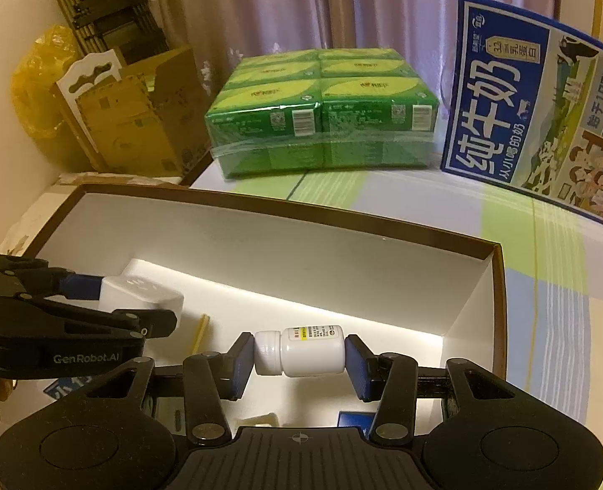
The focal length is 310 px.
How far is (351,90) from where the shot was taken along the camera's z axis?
0.324m

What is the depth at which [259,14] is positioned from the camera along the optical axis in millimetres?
1108

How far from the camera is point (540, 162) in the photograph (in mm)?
280

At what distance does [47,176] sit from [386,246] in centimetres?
159.6

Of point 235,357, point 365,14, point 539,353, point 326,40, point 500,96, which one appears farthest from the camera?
point 326,40

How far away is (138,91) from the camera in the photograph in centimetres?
76.2

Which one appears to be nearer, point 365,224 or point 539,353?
point 365,224

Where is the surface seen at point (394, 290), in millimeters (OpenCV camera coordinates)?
(63, 30, 203)

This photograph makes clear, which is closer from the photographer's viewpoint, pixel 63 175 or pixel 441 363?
pixel 441 363

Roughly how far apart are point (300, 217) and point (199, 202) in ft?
0.240

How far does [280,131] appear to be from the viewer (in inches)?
13.11

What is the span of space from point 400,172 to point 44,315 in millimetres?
377

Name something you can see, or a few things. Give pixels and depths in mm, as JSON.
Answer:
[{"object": "bottle", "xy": [300, 352], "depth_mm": 130}]

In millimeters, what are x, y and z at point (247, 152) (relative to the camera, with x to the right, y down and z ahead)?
(-63, -109, 356)

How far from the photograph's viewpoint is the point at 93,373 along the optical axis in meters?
0.105

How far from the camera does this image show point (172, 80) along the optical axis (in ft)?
2.698

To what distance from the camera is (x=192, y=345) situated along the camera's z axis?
249 millimetres

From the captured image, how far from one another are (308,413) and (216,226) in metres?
0.152
